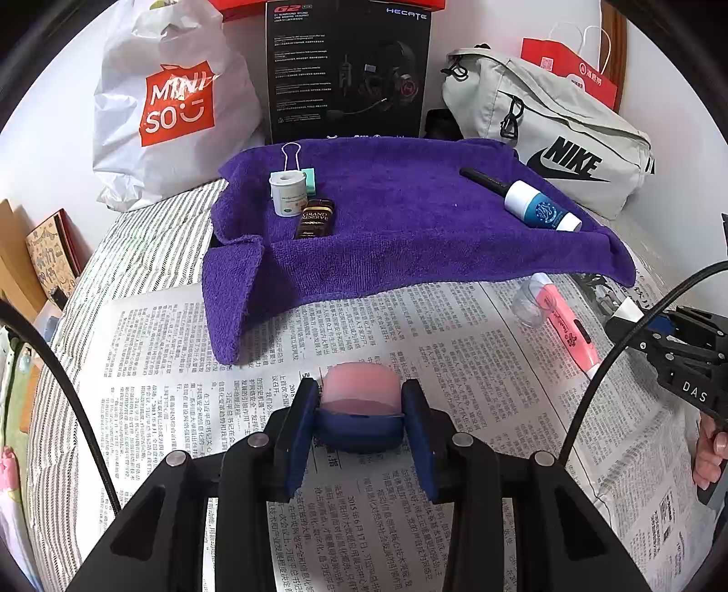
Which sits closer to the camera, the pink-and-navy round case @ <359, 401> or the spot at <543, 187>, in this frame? The pink-and-navy round case @ <359, 401>
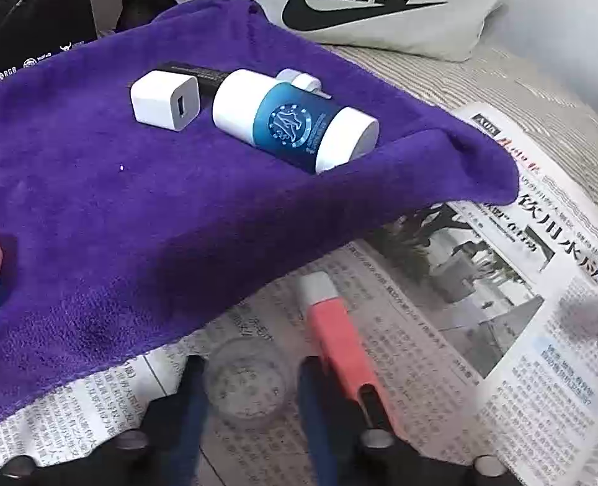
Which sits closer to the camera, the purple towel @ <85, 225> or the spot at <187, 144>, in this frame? The purple towel @ <85, 225>
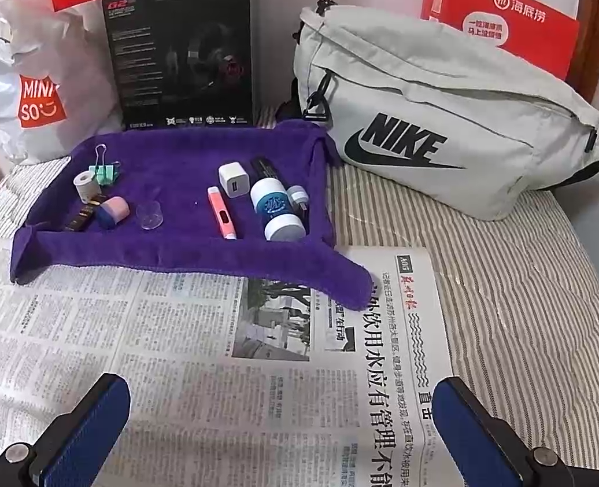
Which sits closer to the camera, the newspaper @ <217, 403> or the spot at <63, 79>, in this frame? The newspaper @ <217, 403>
